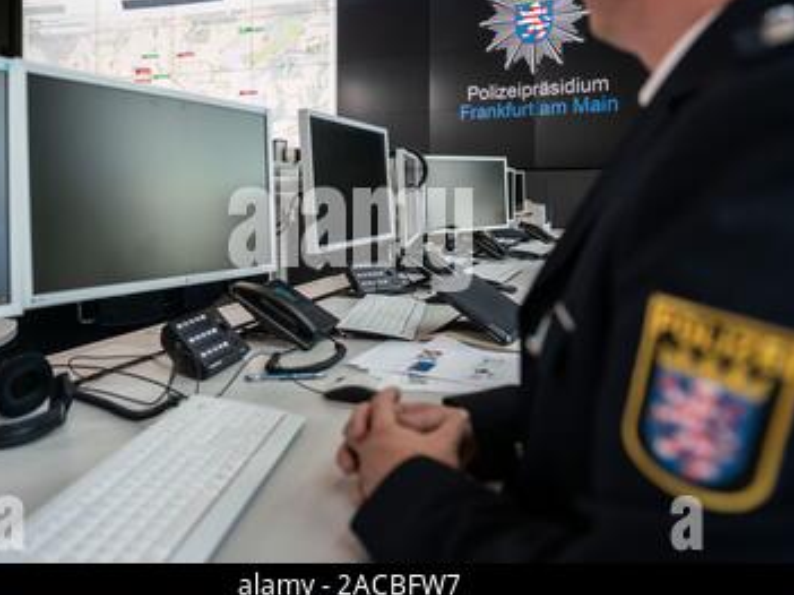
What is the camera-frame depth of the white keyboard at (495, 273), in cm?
233.9
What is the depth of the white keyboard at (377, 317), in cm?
141.9
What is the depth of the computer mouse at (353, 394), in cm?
91.6
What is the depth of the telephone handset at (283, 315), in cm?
126.4
